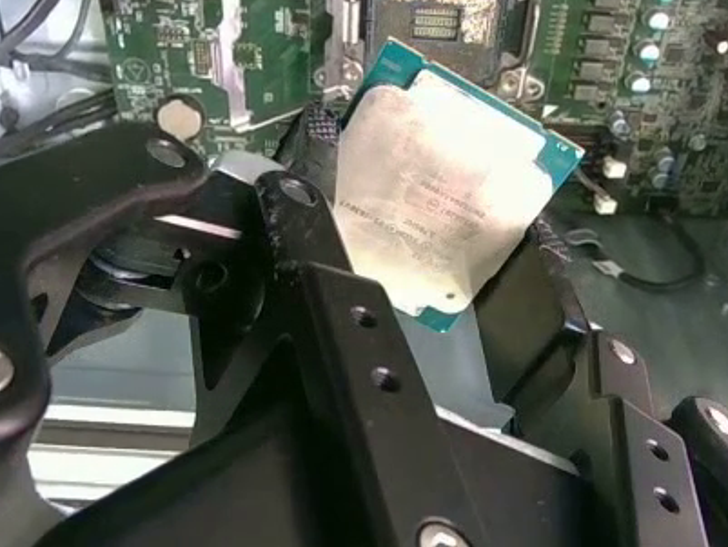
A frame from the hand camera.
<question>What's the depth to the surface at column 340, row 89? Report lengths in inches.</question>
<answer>about 12.5 in</answer>
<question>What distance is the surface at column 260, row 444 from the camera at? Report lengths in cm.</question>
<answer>about 7.4 cm</answer>
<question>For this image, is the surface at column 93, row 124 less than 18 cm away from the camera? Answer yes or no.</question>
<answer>no</answer>
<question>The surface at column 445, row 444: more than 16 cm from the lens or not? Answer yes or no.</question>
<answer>no</answer>
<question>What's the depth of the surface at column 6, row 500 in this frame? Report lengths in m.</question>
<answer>about 0.062 m</answer>
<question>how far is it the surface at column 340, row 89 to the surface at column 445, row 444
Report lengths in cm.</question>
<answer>about 26.2 cm</answer>
